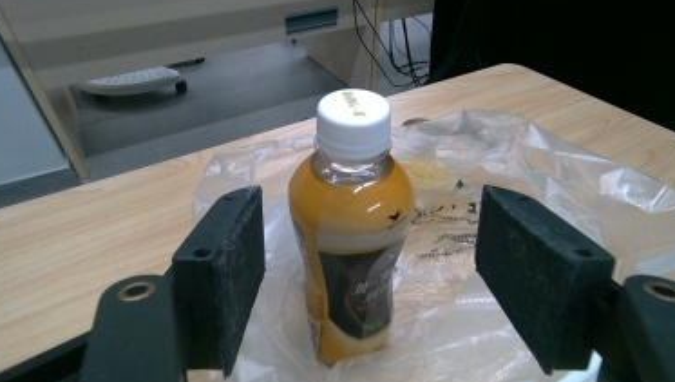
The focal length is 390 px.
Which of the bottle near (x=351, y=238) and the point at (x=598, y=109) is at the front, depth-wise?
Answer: the bottle near (x=351, y=238)
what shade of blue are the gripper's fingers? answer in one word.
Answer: black
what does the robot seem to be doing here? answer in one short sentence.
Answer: it looks like the gripper is lining up to grab the bottle.
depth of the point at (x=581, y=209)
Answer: 28.4 cm
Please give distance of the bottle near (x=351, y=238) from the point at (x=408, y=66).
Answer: 178.2 cm
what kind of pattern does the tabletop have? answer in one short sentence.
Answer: it has a light wood grain pattern.
